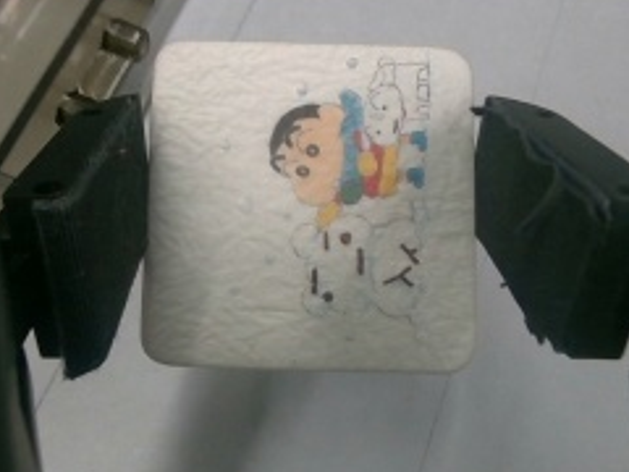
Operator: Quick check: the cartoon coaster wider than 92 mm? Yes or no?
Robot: no
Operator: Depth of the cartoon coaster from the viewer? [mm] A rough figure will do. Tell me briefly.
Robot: Depth: 90 mm.
